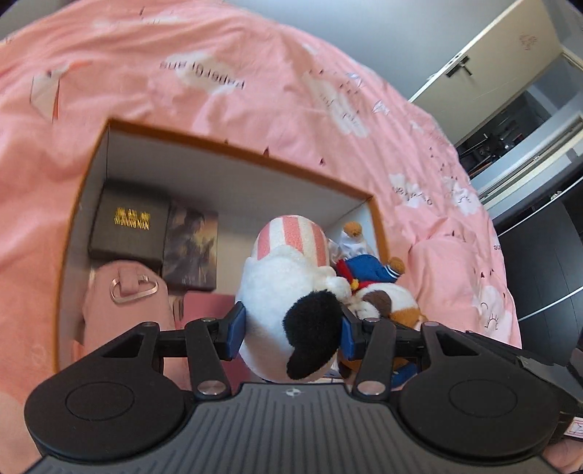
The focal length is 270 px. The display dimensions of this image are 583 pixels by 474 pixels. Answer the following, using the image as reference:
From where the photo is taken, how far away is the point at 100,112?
23.2 centimetres

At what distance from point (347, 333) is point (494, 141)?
5.013 metres

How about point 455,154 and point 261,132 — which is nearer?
point 261,132

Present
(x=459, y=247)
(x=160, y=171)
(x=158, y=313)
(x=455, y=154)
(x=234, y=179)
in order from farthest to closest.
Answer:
(x=455, y=154) > (x=459, y=247) > (x=234, y=179) > (x=160, y=171) > (x=158, y=313)

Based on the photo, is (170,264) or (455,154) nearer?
(170,264)

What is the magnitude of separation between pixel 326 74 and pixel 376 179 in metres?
0.336

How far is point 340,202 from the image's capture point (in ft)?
1.049

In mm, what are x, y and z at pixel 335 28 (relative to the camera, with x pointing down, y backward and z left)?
(-1433, -1375, -283)

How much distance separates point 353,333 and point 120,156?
0.231 m

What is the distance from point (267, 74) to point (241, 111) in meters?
0.145

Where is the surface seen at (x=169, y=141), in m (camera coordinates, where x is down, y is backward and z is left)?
(-0.084, -0.196, 0.101)

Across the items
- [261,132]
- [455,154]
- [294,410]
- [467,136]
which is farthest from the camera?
[467,136]

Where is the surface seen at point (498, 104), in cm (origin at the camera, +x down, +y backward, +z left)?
(-122.8, -162.9, -181.3)

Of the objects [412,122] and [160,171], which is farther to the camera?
[412,122]

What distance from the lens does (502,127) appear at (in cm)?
325.6

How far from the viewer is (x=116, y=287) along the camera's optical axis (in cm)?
18.9

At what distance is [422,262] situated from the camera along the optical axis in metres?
0.389

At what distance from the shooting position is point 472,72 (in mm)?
1419

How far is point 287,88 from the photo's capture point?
48.6cm

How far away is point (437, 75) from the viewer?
1.526 meters

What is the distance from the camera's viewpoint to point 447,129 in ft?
6.452

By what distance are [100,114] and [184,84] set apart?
0.587ft

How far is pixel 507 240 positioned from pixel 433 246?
5.936 feet
